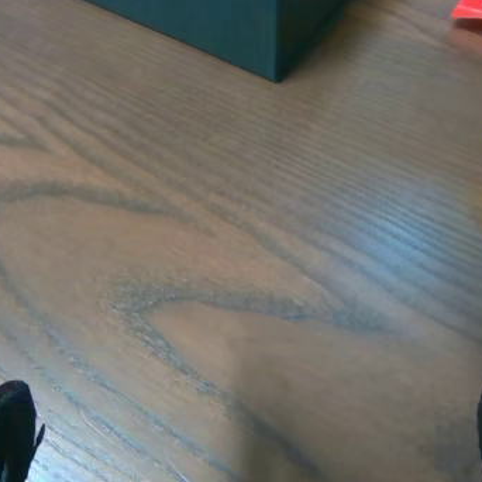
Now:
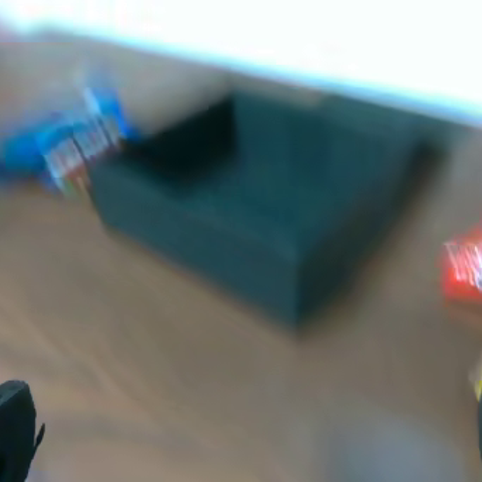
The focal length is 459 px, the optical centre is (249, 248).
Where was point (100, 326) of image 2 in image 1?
[40, 86]
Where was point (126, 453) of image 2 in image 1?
[89, 213]
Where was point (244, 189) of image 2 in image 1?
out of view
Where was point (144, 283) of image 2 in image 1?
[88, 36]
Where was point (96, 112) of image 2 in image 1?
out of view
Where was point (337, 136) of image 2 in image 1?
out of view
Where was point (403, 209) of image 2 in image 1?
out of view
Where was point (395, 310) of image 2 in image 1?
[396, 45]
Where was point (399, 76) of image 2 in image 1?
out of view
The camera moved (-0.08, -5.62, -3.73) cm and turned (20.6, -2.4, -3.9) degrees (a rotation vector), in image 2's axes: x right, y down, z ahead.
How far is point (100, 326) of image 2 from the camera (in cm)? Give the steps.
Match in image 1: (40, 86)
Lens distortion: small
Corrected for the turn = (40, 86) rotated by (-20.6, 2.4, 3.9) degrees = (80, 246)
Disparity in y = 246 - 326 = -80 px
Pixels from centre = 246 - 248 = -2 px
Depth = (focal length × move down - pixels from centre × move ahead) / disparity = (459 × (-5.62) - (-2) × (-3.73)) / (-80) = (-2579.58 - 7.46) / (-80) = -2587.04 / (-80) = 32.3 cm
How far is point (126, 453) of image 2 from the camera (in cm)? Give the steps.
Match in image 1: (89, 213)
Lens distortion: small
Corrected for the turn = (89, 213) rotated by (-20.6, 2.4, 3.9) degrees = (102, 370)
Disparity in y = 370 - 453 = -83 px
Pixels from centre = 370 - 248 = 122 px
Depth = (focal length × move down - pixels from centre × move ahead) / disparity = (459 × (-5.62) - 122 × (-3.73)) / (-83) = (-2579.58 - (-455.06)) / (-83) = -2124.52 / (-83) = 25.6 cm
